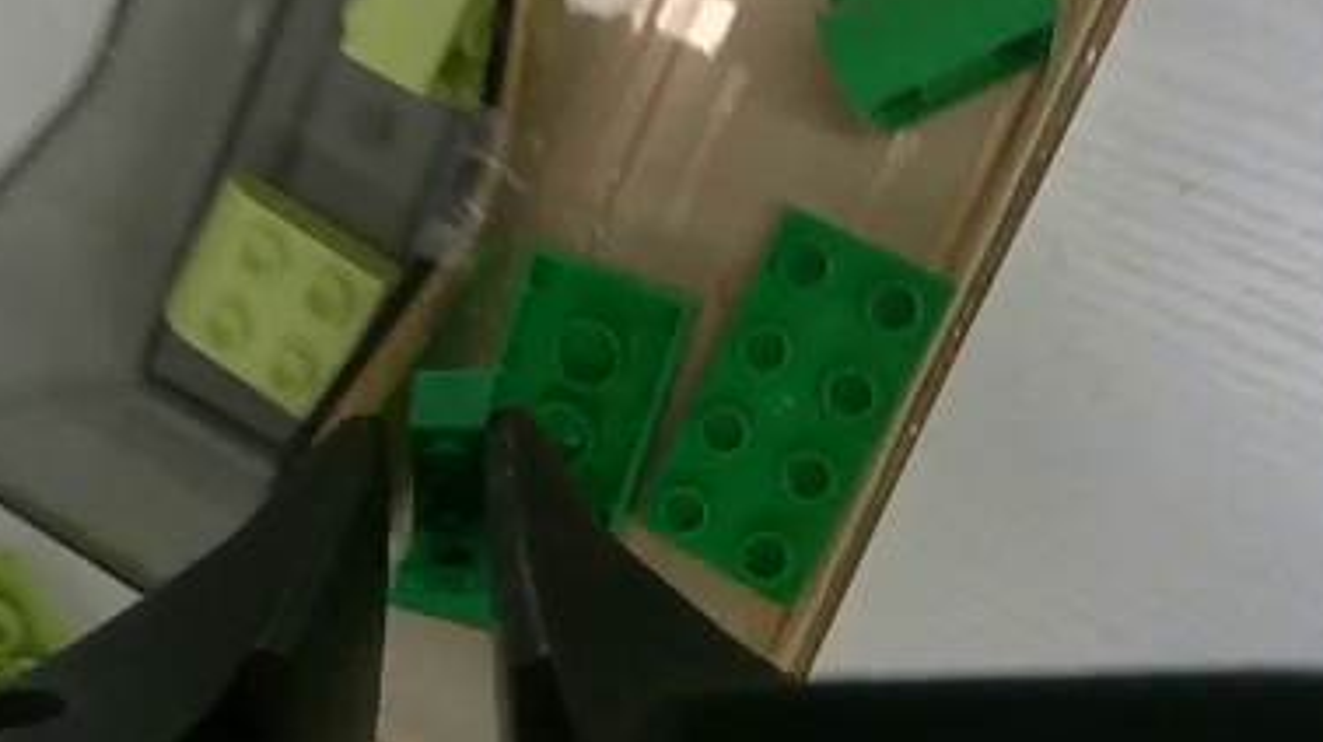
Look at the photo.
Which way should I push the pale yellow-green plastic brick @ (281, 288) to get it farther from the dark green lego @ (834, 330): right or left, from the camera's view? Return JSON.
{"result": "left"}
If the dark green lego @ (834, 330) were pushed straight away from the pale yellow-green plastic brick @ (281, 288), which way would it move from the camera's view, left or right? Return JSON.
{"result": "right"}
